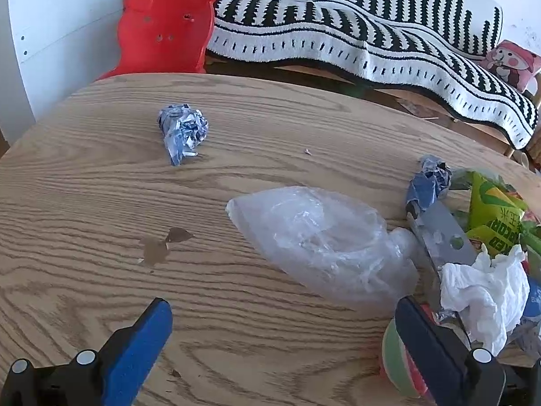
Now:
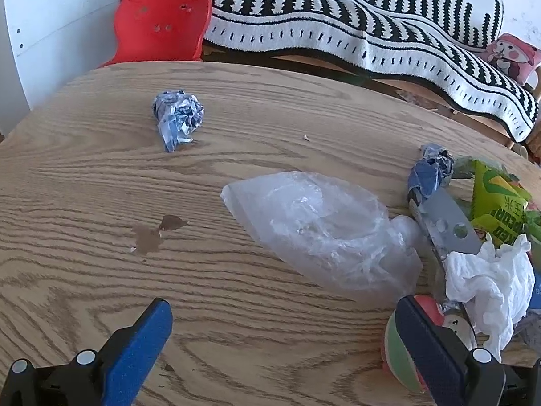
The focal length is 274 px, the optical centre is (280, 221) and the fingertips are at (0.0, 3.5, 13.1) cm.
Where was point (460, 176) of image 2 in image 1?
[457, 187]
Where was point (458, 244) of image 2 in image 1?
[454, 255]
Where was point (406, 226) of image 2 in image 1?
[403, 238]
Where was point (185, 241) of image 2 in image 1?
[192, 253]
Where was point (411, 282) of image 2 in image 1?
[408, 292]
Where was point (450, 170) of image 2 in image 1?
[448, 183]
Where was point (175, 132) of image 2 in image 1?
[181, 146]
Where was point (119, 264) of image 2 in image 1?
[127, 274]
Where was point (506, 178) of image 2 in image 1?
[503, 189]
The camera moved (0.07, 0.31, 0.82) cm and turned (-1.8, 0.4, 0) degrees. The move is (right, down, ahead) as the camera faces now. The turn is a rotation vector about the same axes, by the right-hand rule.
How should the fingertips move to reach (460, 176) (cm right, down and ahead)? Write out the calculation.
Match in image 1: (457, 187)
Lens distortion: too large to triangulate
Depth ≈ 23.2 cm
Right of the camera ≈ 18.3 cm
Down from the camera ≈ -4.6 cm
From the fingertips = (right, down, depth) - fingertips = (18.3, -4.6, 23.2) - (0.0, 3.5, 13.1) = (18.3, -8.1, 10.1) cm
Between the fingers? no
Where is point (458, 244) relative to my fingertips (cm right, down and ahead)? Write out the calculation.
Match in image 1: (454, 255)
Lens distortion: too large to triangulate
Depth ≈ 15.0 cm
Right of the camera ≈ 11.6 cm
Down from the camera ≈ 1.5 cm
From the fingertips = (right, down, depth) - fingertips = (11.6, 1.5, 15.0) - (0.0, 3.5, 13.1) = (11.6, -2.0, 1.9) cm
Between the fingers? no
